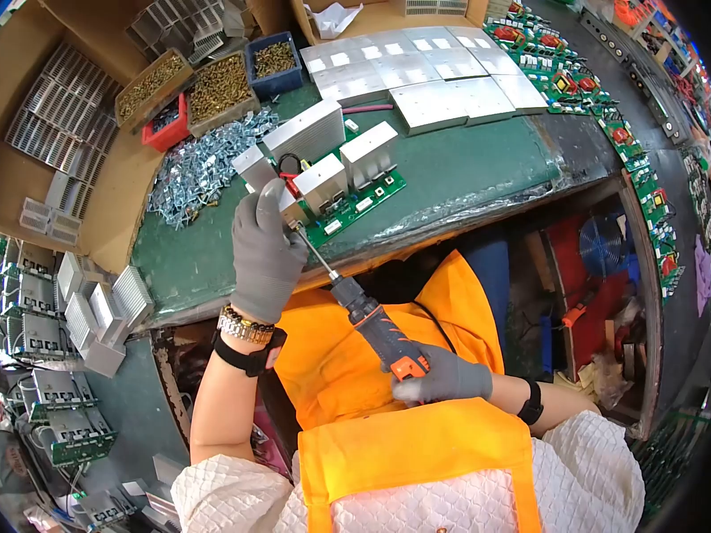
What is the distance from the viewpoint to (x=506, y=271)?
50.1 centimetres

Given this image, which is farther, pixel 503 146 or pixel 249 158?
pixel 503 146

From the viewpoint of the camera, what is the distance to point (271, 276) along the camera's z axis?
0.282 metres

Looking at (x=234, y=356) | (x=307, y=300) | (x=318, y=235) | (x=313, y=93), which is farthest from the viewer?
(x=307, y=300)

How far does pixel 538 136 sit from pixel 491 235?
826 mm

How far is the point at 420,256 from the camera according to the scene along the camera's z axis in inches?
36.81

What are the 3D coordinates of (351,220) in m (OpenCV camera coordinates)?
(-0.006, -0.063, 0.369)

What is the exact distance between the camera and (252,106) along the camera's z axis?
374 millimetres

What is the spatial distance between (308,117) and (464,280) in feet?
1.247

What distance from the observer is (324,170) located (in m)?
0.290

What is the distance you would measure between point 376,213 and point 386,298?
2.028 ft

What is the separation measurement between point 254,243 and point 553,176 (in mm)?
489

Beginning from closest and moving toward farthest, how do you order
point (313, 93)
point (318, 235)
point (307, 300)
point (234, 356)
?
1. point (234, 356)
2. point (318, 235)
3. point (313, 93)
4. point (307, 300)

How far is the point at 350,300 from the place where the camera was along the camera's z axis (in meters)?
0.310

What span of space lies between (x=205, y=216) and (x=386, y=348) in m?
0.332

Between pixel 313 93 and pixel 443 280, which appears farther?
pixel 443 280

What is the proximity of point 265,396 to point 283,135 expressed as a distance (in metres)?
0.736

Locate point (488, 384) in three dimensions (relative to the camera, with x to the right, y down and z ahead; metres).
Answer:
(0.159, 0.139, 0.274)

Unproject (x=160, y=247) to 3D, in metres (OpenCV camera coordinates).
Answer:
(-0.328, -0.031, 0.375)

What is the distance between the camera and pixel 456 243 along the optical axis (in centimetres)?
107.6

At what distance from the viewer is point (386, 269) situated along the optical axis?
935mm

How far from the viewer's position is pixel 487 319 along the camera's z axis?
1.471ft
